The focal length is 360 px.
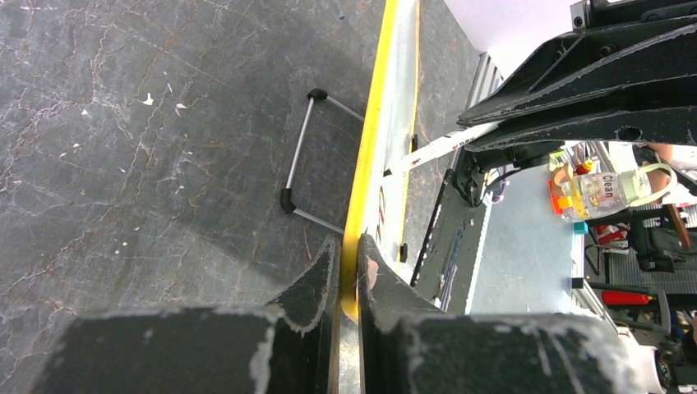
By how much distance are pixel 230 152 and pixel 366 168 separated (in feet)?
0.710

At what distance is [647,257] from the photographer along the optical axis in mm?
2350

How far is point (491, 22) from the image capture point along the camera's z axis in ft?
2.465

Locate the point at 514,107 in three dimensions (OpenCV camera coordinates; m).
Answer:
(0.086, -0.049, 0.190)

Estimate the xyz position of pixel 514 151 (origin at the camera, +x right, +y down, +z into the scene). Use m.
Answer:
(0.256, -0.075, 0.563)

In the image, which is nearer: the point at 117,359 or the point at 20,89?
the point at 117,359

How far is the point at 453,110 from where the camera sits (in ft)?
2.085

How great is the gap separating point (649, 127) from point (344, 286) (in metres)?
0.172

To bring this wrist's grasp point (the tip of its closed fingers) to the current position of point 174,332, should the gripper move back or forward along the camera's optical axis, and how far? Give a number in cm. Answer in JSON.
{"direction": "back", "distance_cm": 11.5}

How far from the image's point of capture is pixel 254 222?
32.9cm

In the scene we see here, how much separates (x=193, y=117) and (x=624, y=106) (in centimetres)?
30.8

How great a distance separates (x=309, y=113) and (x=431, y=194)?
9.14 inches

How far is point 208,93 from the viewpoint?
1.064 feet

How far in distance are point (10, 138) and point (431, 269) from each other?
445 millimetres

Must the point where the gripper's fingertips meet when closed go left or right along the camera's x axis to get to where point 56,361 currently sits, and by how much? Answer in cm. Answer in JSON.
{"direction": "left", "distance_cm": 2.6}

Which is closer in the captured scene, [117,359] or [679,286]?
[117,359]

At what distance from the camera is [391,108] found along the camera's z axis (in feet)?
0.660

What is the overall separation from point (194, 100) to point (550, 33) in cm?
73.8

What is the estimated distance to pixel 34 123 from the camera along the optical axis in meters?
0.237

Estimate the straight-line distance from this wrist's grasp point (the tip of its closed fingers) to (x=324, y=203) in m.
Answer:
0.243

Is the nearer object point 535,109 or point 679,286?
point 535,109

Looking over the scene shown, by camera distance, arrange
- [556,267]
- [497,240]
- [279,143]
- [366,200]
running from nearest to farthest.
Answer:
[366,200], [279,143], [497,240], [556,267]

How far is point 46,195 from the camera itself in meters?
0.233

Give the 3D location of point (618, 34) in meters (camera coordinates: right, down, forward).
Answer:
(0.134, -0.083, 0.178)

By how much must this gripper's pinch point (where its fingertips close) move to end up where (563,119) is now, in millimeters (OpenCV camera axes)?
(112, -60, 37)

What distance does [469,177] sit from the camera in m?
0.605

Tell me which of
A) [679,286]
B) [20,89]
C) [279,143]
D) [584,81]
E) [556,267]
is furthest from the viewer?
[679,286]
